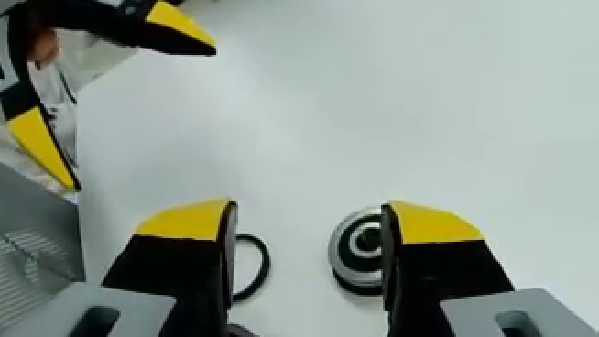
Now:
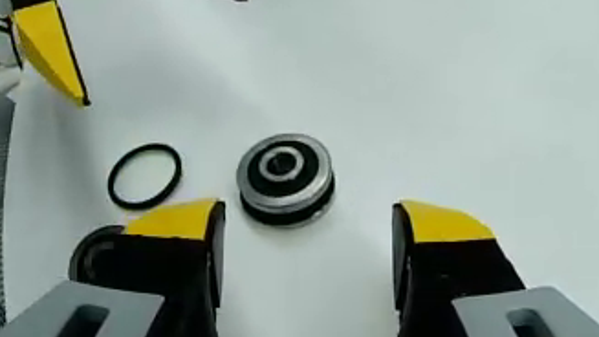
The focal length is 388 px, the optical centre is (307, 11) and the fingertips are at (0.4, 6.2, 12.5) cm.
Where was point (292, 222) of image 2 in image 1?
[379, 293]
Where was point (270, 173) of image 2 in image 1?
[360, 249]
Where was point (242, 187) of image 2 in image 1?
[334, 264]
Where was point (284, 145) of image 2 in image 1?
[368, 221]
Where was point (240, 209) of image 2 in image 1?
[333, 282]
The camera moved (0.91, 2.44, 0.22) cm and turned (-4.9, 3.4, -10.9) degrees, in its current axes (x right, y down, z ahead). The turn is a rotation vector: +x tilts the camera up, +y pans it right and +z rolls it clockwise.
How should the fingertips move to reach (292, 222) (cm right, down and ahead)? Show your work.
Same point in image 1: (379, 293)
Lens distortion: too large to triangulate
Depth ≈ 14.5 cm
Right of the camera ≈ -0.7 cm
Down from the camera ≈ 8.8 cm
Offset = (right, down, depth) − fingertips = (-0.7, 8.8, 14.5) − (0.4, 6.2, 12.5) = (-1.1, 2.6, 2.0) cm
Would the fingertips close on that exact spot? no
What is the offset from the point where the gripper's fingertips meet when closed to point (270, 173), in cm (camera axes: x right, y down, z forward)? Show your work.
Same point in image 1: (360, 249)
Lens distortion: too large to triangulate
Depth ≈ 15.2 cm
Right of the camera ≈ -1.6 cm
Down from the camera ≈ 6.7 cm
Offset = (right, down, depth) − fingertips = (-1.6, 6.7, 15.2) − (0.4, 6.2, 12.5) = (-2.0, 0.5, 2.7) cm
Would the fingertips close on that exact spot? no
